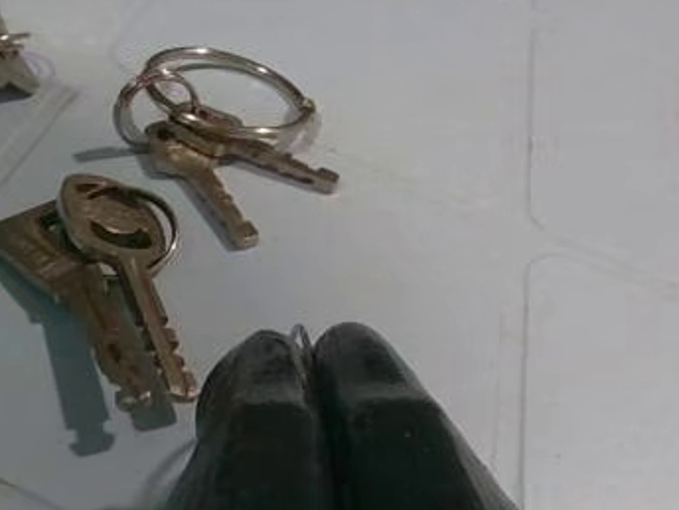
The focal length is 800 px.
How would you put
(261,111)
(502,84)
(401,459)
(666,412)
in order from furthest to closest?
1. (502,84)
2. (261,111)
3. (666,412)
4. (401,459)

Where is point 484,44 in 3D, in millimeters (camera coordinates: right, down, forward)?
(41, -61, 247)

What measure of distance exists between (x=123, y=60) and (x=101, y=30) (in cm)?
1.3

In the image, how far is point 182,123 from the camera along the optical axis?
175 mm

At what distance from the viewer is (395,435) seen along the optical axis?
72mm

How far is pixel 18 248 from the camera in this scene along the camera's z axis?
14.0cm

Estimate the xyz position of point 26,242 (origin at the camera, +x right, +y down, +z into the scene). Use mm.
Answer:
(-57, -2, 141)

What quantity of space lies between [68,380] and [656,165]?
162 mm

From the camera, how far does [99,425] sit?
12.2cm

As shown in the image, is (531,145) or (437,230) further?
(531,145)

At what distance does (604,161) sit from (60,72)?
13.6cm

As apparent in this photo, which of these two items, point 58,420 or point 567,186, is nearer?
point 58,420

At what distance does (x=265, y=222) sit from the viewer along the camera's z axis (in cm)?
16.4

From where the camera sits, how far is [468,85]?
226 mm

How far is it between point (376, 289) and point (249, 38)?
9.1 cm

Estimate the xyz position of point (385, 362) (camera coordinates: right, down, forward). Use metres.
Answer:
(0.005, 0.012, 0.091)

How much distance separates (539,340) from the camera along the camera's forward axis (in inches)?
6.26

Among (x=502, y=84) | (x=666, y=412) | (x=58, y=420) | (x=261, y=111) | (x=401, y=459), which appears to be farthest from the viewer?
(x=502, y=84)

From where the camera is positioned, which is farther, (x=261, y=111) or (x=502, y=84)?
(x=502, y=84)

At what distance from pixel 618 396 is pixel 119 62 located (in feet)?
0.438

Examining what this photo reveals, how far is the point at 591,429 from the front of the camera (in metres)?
0.145

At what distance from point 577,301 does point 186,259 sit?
80 mm

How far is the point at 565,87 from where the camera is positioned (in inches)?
9.40
